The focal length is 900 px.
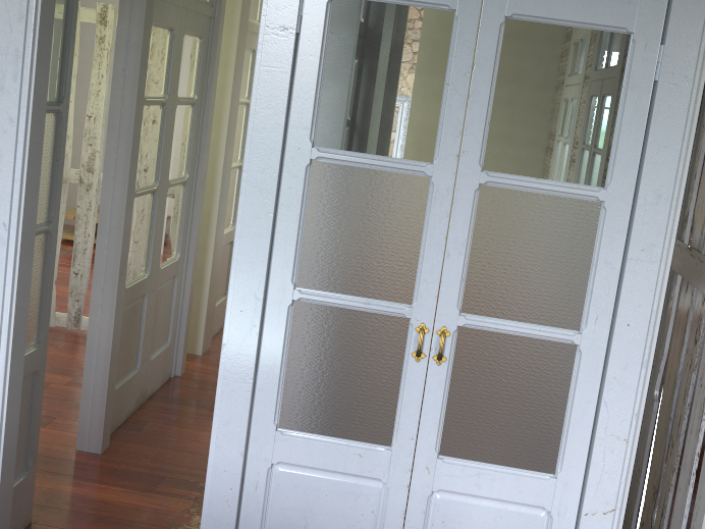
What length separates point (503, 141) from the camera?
260cm

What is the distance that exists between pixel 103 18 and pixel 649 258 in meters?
4.09

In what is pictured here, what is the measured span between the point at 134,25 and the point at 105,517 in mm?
2034

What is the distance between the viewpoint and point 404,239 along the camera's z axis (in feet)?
8.82

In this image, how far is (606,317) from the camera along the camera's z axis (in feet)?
8.68

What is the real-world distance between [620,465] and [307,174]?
1.27 meters

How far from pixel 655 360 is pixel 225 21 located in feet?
10.7

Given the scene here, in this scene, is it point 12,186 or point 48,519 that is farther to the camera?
point 48,519

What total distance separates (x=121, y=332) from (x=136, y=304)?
0.20 m

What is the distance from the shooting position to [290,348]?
2789 millimetres

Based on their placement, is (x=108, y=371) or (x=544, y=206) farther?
(x=108, y=371)

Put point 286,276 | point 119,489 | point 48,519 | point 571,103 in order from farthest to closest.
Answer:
1. point 119,489
2. point 48,519
3. point 286,276
4. point 571,103

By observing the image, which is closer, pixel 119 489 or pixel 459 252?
pixel 459 252

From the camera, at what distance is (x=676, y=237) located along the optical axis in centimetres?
354

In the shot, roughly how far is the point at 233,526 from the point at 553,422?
3.43 feet

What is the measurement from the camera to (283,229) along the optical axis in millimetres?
2711

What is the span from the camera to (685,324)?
3268 millimetres

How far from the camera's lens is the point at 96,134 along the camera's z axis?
5675 millimetres

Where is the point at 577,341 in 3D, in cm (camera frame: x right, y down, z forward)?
(66, 23, 267)

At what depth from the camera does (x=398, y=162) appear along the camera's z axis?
2.64 meters

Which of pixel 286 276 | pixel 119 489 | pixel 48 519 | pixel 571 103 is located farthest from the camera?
pixel 119 489

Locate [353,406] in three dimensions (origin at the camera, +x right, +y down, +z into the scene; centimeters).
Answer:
(0, 43, 280)

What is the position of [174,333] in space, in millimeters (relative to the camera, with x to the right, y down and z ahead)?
(-1027, 398, 5265)
